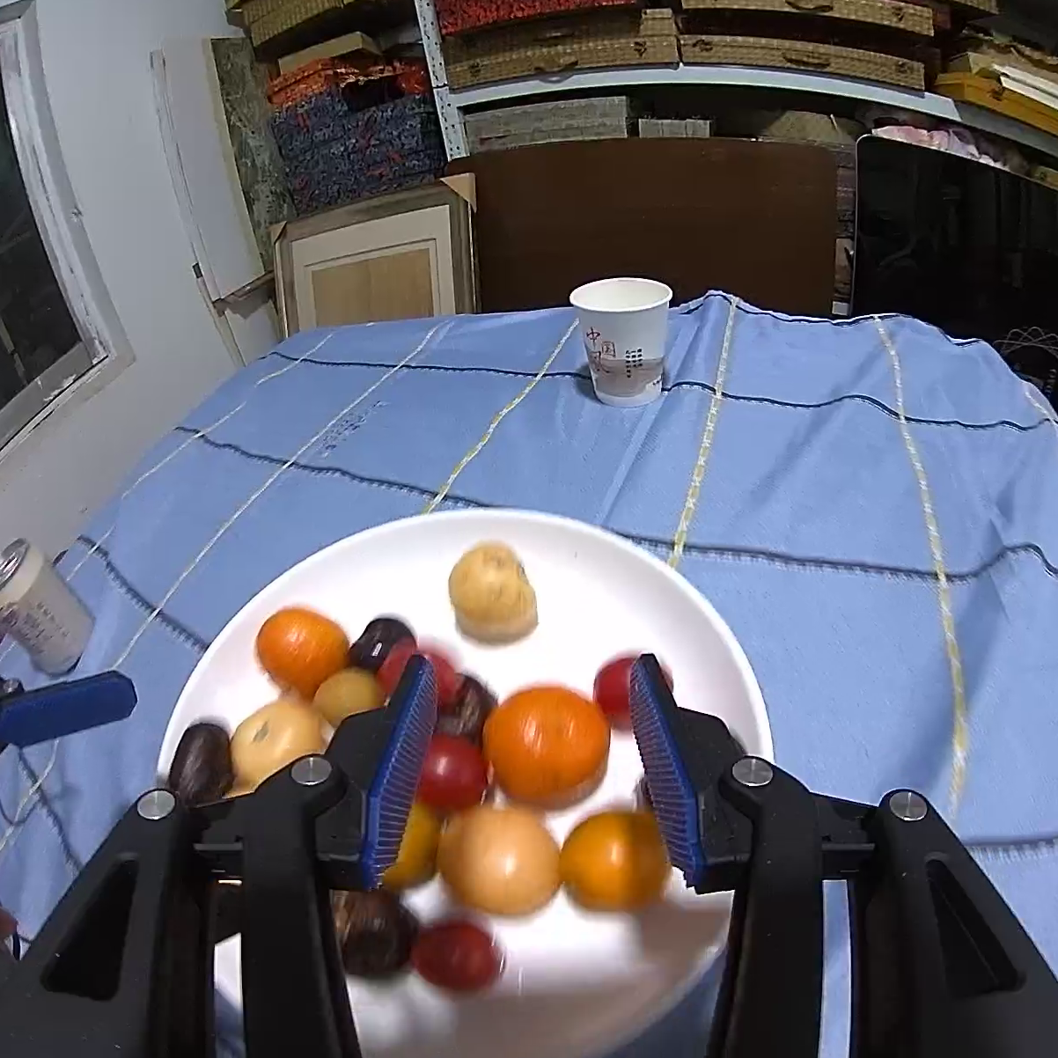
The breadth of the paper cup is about 0.059m.
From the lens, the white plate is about 0.135m away.
